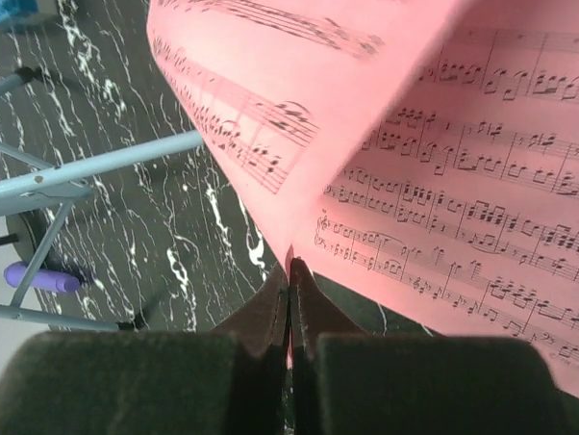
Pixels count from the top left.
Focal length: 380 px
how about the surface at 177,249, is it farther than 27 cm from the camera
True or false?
true

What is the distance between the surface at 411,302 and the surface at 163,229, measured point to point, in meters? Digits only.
0.273

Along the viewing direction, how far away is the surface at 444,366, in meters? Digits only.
0.032

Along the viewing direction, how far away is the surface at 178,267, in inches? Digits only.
16.2

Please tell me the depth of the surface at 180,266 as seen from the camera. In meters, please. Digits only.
0.408

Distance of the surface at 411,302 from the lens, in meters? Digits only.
0.248

